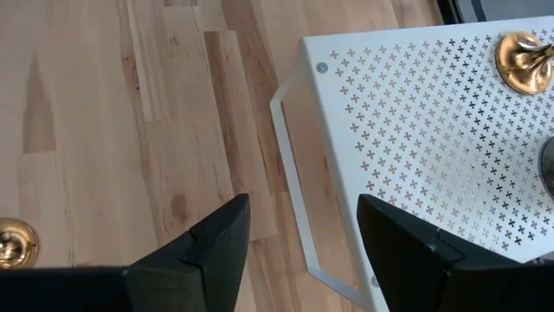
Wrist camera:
fingertips to the brass cup at pixel 524,65, forward component along the gripper's axis only? A rough figure will do.
19 cm
To line the hand up with the brass cup at pixel 524,65, how far left or right, and how far up or down? A rough figure will do.
right: 23 cm; up: 4 cm
